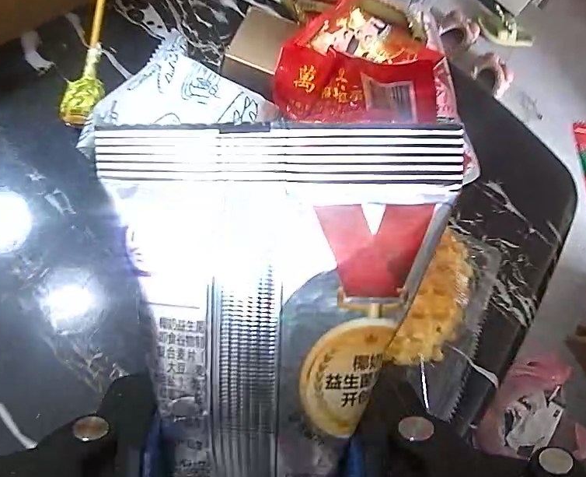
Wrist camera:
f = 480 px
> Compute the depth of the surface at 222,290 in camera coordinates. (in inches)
2.9 inches
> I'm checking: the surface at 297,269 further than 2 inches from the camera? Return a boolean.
True
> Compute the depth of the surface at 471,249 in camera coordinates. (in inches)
10.8 inches
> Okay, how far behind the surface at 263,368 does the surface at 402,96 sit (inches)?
5.1 inches
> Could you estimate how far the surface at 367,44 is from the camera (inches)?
8.6 inches
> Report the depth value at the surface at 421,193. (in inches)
2.7 inches
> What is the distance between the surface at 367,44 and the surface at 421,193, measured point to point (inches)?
6.8 inches
